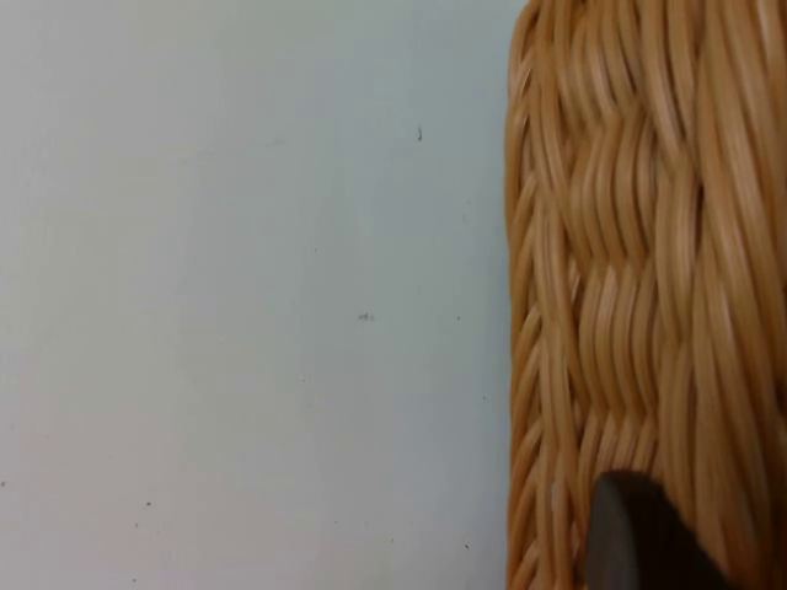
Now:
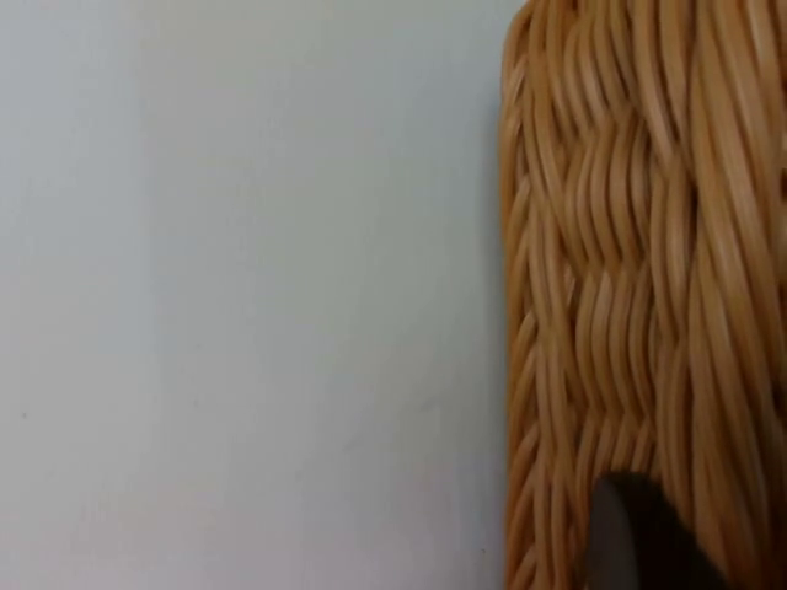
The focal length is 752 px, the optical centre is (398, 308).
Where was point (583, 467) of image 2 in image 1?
moved
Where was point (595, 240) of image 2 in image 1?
moved
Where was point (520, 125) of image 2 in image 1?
moved
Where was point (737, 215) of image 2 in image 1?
moved
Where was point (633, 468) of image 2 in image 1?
moved
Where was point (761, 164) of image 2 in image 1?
moved
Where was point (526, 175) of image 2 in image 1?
moved
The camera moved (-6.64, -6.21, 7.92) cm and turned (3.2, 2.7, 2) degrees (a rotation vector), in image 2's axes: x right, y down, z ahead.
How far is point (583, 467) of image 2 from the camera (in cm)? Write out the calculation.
In image 1: it moved, so can't triangulate
Depth by eye ≈ 14.1 cm
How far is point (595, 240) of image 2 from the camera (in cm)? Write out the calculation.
In image 1: it moved, so can't triangulate
Depth by eye ≈ 14.0 cm
